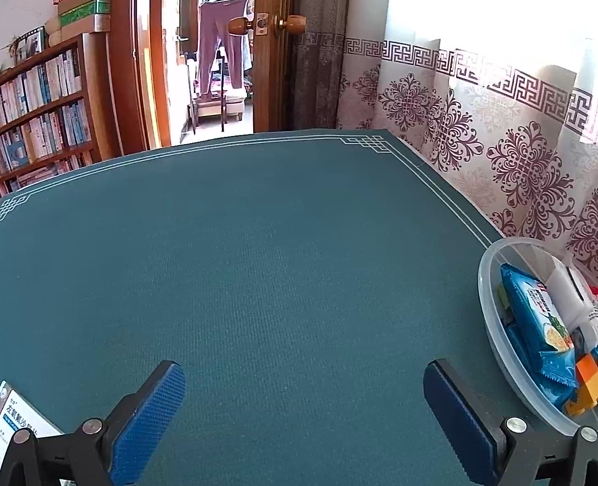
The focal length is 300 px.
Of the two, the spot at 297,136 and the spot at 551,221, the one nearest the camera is the spot at 551,221.
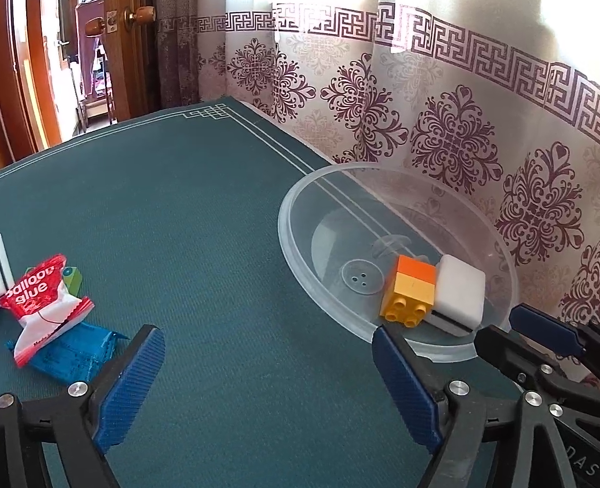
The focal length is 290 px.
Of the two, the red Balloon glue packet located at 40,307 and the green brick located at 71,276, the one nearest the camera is the red Balloon glue packet.
